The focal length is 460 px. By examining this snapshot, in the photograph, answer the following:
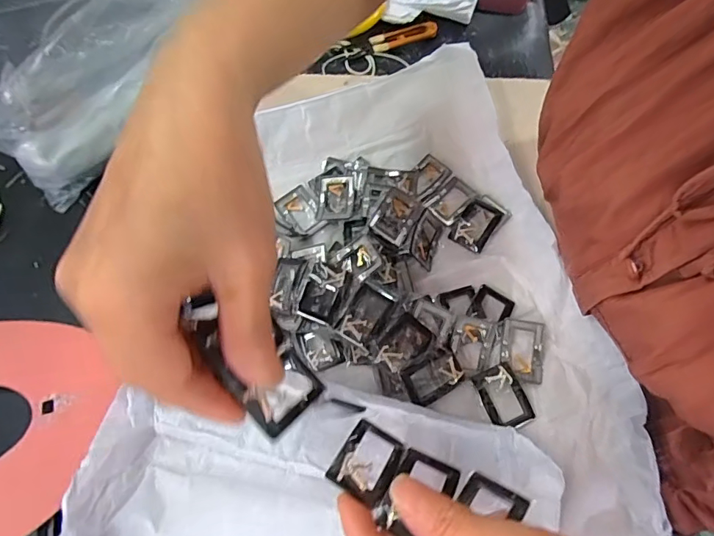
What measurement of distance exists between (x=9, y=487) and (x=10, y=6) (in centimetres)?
31.3

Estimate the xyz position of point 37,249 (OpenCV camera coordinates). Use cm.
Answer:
(-26.6, -1.6, 40.5)

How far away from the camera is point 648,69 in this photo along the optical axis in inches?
8.33

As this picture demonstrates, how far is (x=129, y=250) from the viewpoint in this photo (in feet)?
0.484

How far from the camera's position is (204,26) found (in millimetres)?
168

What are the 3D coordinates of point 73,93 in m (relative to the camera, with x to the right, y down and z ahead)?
(-0.229, -0.142, 0.389)

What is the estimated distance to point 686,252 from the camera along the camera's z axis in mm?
198

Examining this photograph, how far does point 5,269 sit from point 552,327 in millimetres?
439

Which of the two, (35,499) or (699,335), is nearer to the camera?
(699,335)

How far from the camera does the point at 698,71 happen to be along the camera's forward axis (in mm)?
184

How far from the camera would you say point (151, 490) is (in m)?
0.281

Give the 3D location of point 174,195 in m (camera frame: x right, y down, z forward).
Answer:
(-0.058, -0.023, 0.151)

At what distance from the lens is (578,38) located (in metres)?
0.245

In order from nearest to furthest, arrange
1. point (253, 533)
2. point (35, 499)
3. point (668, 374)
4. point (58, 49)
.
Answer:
point (668, 374), point (253, 533), point (35, 499), point (58, 49)

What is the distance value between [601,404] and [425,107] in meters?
0.271

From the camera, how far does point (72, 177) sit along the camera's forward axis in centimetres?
41.2

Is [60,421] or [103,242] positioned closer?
[103,242]

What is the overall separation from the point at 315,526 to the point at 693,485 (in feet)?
0.933

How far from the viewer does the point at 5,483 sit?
31.5cm

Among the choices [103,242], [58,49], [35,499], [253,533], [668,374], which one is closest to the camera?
[103,242]

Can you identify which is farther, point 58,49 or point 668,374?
point 58,49

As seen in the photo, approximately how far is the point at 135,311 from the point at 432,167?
288mm

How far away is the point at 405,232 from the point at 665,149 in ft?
0.571
